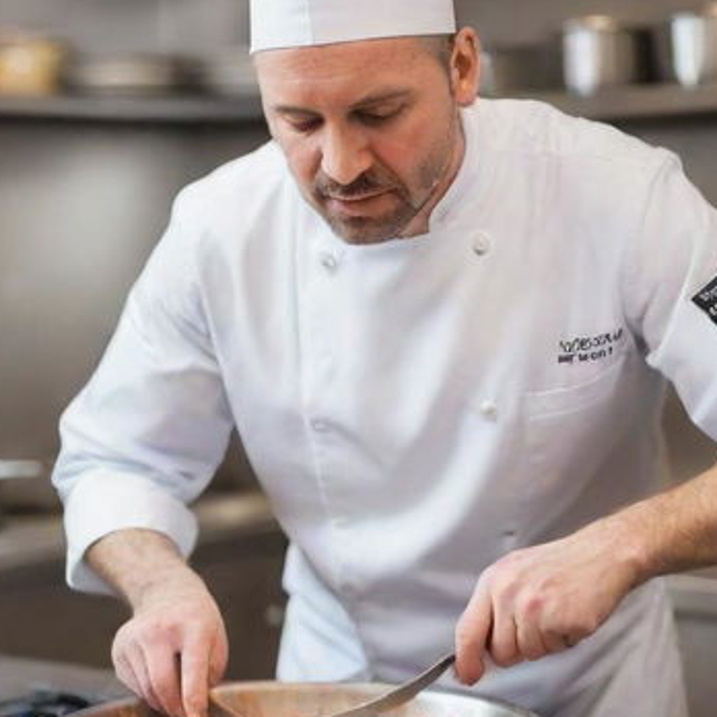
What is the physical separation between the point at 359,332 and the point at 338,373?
60 mm

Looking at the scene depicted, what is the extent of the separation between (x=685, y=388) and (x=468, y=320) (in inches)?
11.1

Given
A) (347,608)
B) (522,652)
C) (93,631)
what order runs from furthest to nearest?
(93,631), (347,608), (522,652)

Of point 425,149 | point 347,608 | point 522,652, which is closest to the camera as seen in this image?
point 522,652

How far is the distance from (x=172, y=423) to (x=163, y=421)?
0.01m

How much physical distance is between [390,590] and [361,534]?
82 mm

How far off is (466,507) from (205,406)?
0.39m

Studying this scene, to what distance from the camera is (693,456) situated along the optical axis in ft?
13.0

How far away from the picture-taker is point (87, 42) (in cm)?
446

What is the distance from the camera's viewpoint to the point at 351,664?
231 cm

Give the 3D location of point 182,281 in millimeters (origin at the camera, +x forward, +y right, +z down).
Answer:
(2273, -233, -102)

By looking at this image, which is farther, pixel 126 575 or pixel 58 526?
pixel 58 526

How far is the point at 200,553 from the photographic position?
12.6 ft

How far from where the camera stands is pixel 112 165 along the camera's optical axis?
14.7 feet

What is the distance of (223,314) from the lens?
2.26m

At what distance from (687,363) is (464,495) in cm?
33

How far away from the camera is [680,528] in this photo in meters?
1.77

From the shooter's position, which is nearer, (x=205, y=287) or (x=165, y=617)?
(x=165, y=617)

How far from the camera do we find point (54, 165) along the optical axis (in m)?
4.33

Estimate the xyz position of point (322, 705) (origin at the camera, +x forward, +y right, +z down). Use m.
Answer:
(1.75, -0.04, 0.36)

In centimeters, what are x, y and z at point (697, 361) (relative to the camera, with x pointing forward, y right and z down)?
(205, 40, 0)

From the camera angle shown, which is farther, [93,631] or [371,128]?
[93,631]

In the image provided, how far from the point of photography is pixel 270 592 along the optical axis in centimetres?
402
